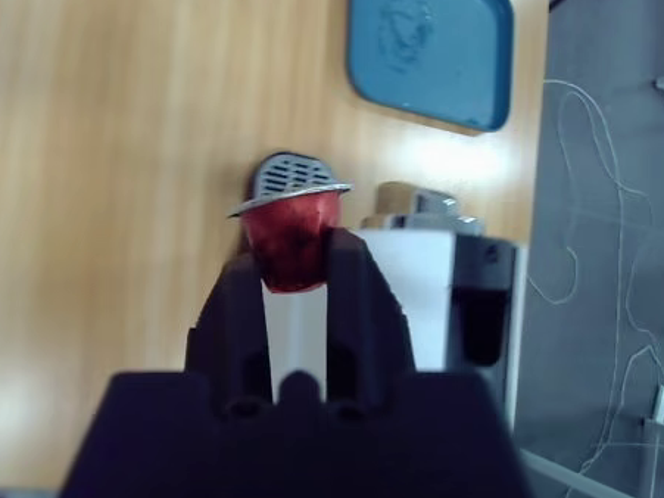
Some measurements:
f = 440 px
**Question:** camera to the spot at pixel <645, 24> distance pls
Report lengths in centimeters. Leave out the unit.
**Answer:** 236

**Question:** Give me the range from the camera to the spot at pixel <580, 349>. Report lengths in centimeters. Leave out the unit.
**Answer:** 208

**Question:** distance camera the spot at pixel <21, 478>
Report lengths in centimeters. Leave out the unit.
**Answer:** 28

**Question:** Checking: how far is the spot at pixel <585, 62> from my camera right now in centimeters? Leave out the unit.
**Answer:** 205

**Question:** How far is it from the spot at pixel <594, 181> over to the spot at pixel <440, 84> in centimeters? Leave out the unit.
**Answer:** 193

**Question:** Give me the depth of the spot at pixel <440, 84>. Report lengths in centimeters. Leave out the unit.
**Answer:** 50

